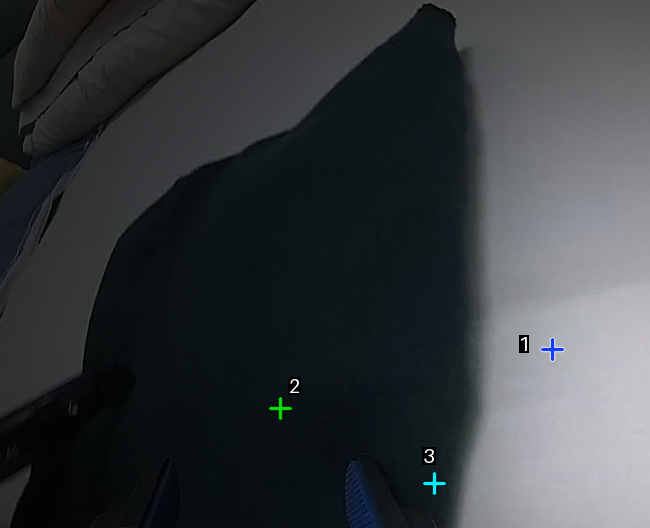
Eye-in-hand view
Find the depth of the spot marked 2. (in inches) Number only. 6.0
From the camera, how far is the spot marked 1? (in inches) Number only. 5.5
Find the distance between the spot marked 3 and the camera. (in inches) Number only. 5.1
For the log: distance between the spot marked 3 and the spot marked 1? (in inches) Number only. 2.2
